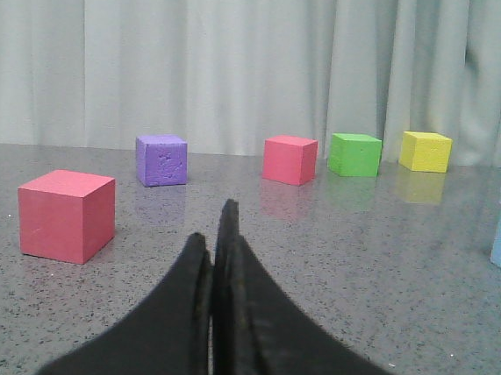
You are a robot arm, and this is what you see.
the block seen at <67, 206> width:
81 millimeters.
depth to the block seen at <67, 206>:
354 millimeters.
